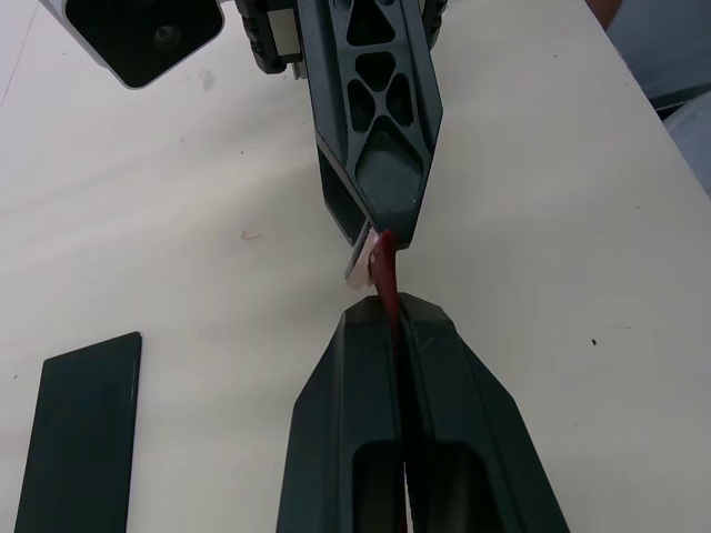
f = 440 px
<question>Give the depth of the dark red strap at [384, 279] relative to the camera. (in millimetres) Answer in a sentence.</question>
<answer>The dark red strap at [384, 279] lies at roughly 88 mm from the camera.</answer>
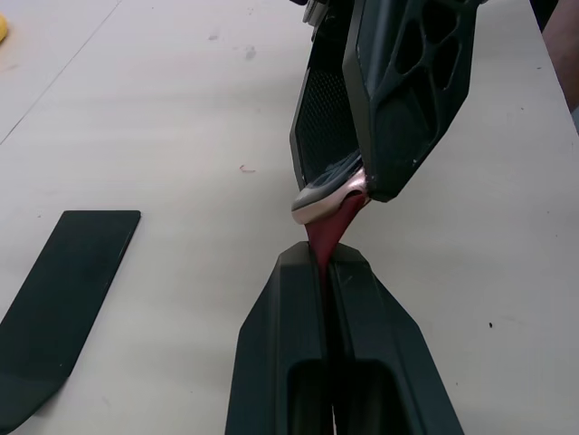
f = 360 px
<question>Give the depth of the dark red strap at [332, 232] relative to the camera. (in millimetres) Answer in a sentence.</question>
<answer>The dark red strap at [332, 232] lies at roughly 80 mm from the camera.</answer>
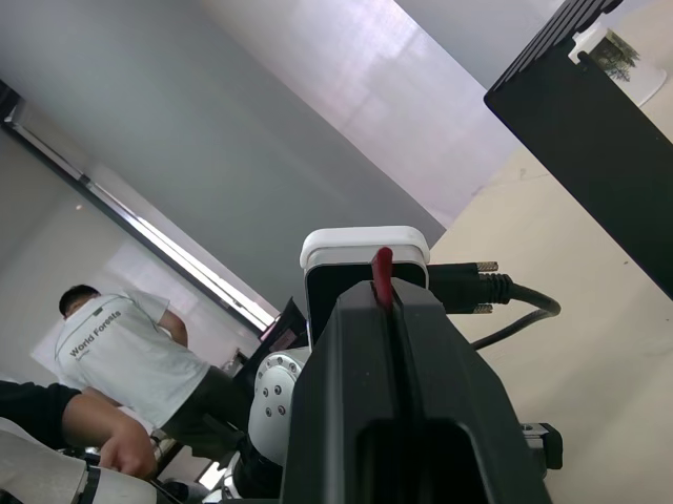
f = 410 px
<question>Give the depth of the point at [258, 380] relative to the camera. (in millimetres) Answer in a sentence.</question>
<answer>The point at [258, 380] lies at roughly 280 mm from the camera.</answer>
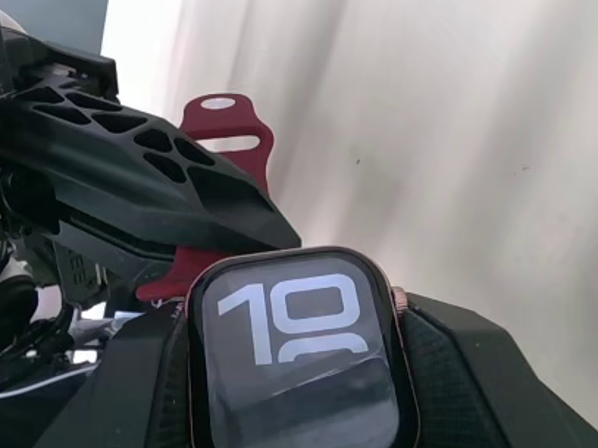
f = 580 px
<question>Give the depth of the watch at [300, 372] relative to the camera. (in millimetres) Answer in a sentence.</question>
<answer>The watch at [300, 372] lies at roughly 88 mm from the camera.</answer>
